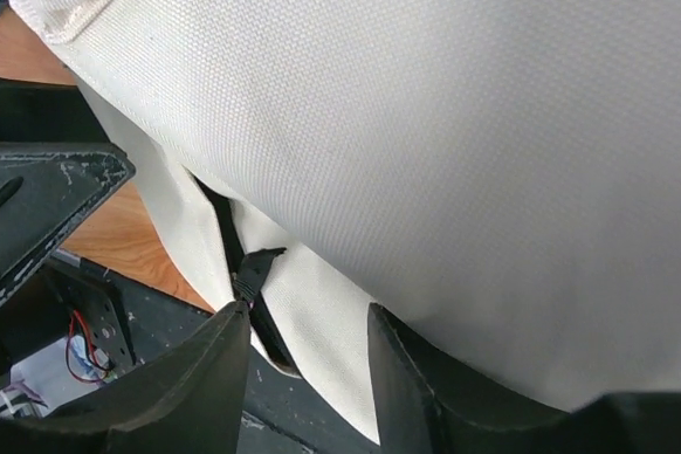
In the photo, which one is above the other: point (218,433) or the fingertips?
The fingertips
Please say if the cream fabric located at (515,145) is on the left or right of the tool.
Right
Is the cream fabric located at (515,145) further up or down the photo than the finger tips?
Up
